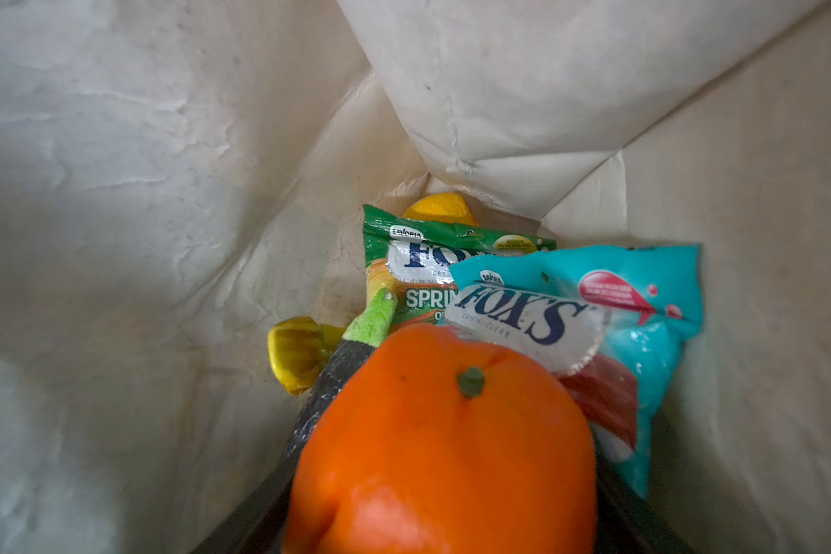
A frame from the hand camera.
Prompt: If an object sitting exactly at the photo's centre swapped places with the light blue packet at (659,316), which way would the light blue packet at (659,316) move, left or right?
Response: left

Prompt: After the yellow fruit at (294,349) and the green packet at (422,266) trade places, the green packet at (422,266) ends up on which side of where it started in the image, right or left?
Response: left

Prompt: Which border of the frame, left or right, lies furthest from the light blue packet at (659,316)?
Response: left

Prompt: Suppose a depth-based mist overlay is applied to the picture. Which of the green stalk at (373,322) or the light blue packet at (659,316) would be hidden more by the mist?
Response: the green stalk

Prompt: Flicking between left and right images of a stereo camera here, which would appear to jump more: the light blue packet at (659,316) or the green stalk at (373,322)?
Response: the light blue packet

Prompt: A pointer held at the yellow fruit at (294,349) should indicate the green packet at (422,266). Which way in the image does it aim horizontally, left or right?
Response: right

